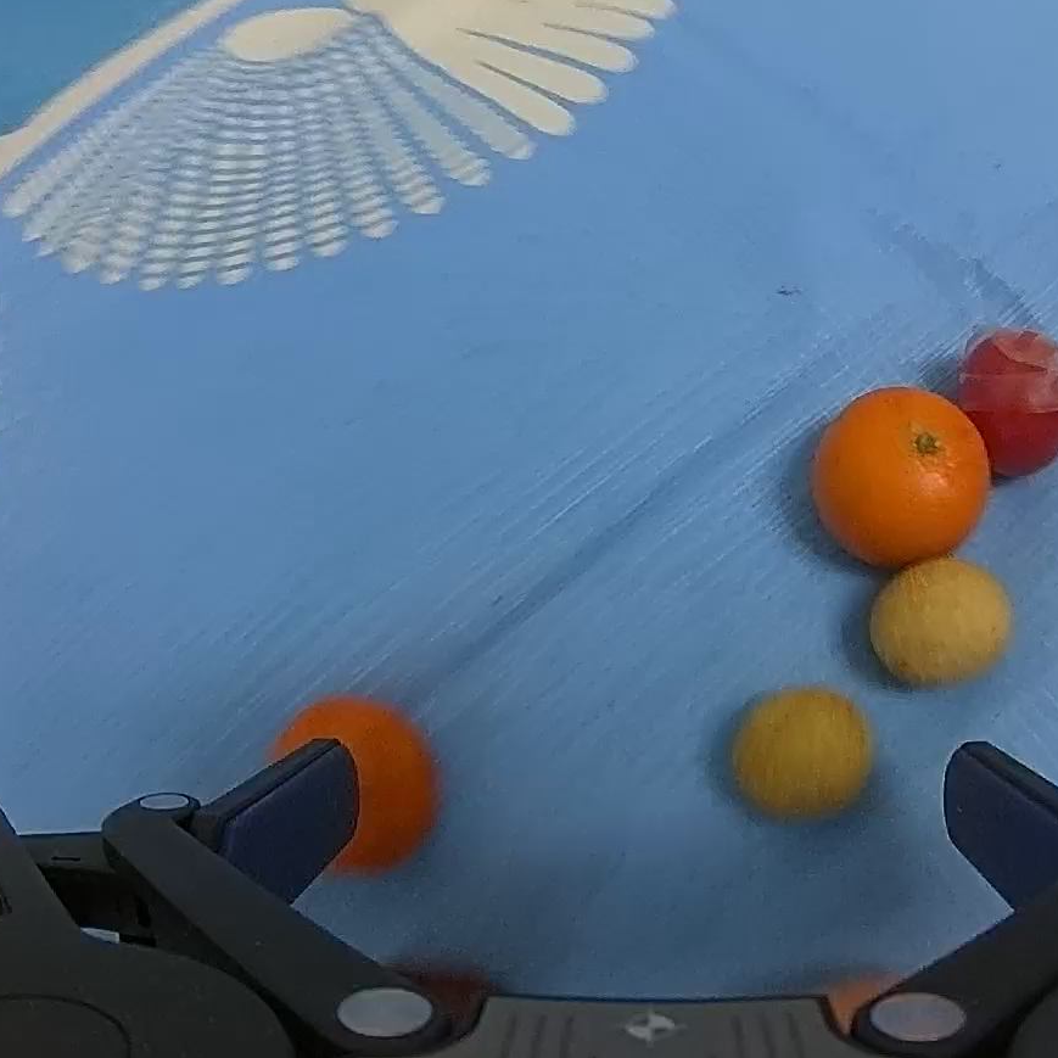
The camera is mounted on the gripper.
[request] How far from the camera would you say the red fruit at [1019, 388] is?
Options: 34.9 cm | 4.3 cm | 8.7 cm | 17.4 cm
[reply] 17.4 cm
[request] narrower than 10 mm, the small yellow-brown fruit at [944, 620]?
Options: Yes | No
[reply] No
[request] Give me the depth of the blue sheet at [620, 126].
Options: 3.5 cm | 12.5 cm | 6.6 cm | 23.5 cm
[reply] 23.5 cm
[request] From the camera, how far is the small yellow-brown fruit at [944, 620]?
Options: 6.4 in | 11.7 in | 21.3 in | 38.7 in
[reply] 6.4 in
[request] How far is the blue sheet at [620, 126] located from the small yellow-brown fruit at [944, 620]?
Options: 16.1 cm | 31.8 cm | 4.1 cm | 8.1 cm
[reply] 16.1 cm
